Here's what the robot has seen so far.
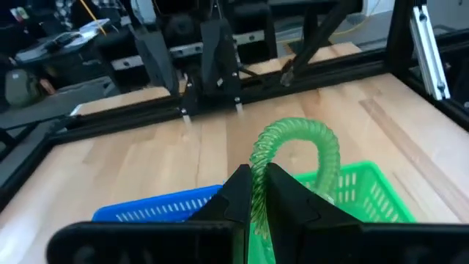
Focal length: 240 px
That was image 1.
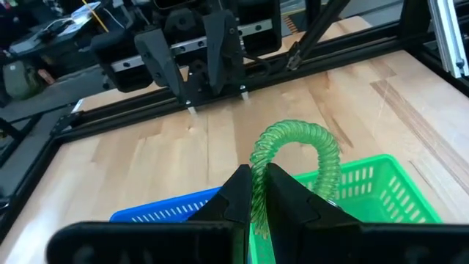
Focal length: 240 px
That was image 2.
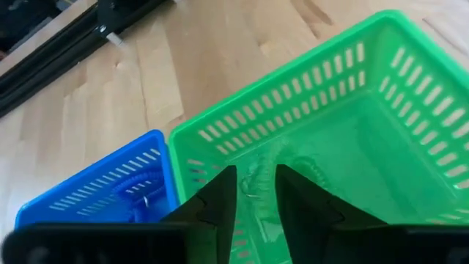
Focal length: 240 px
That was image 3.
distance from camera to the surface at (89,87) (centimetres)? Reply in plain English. 32.4 centimetres, roughly.
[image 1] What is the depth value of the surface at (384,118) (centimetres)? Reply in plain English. It's roughly 36.0 centimetres from the lens.
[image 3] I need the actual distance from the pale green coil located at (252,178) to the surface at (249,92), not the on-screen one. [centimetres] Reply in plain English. Around 6.7 centimetres.
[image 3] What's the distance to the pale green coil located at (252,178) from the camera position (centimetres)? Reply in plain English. Roughly 17.8 centimetres from the viewpoint.
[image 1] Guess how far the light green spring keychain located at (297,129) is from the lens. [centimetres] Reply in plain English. The camera is 10.5 centimetres from the light green spring keychain located at (297,129).
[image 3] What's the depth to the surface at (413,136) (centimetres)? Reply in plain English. Approximately 14.4 centimetres.
